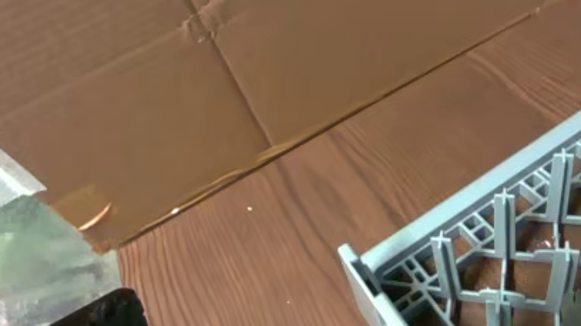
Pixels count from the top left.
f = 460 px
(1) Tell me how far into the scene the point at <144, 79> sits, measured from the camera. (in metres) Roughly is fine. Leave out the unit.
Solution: 0.43
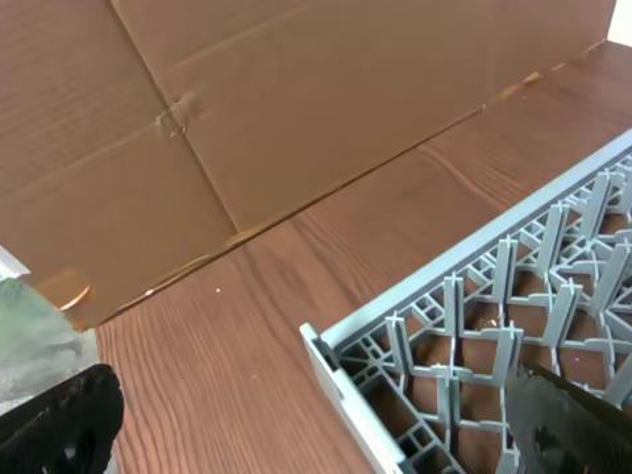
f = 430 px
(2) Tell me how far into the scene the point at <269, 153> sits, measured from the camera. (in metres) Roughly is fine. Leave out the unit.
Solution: 0.47
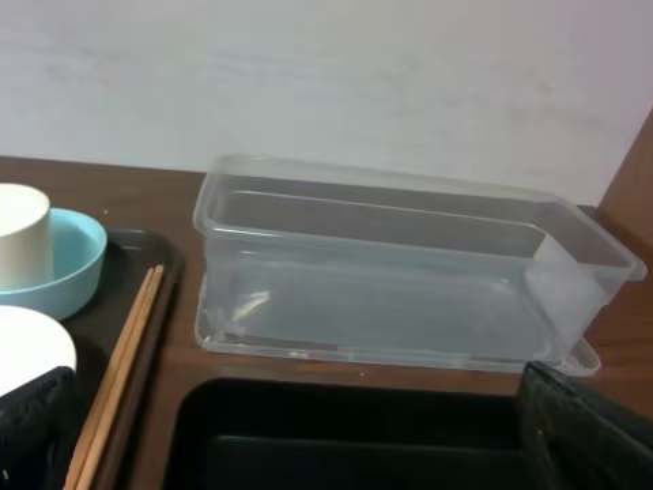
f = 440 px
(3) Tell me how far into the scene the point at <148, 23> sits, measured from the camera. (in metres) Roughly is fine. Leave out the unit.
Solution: 0.50
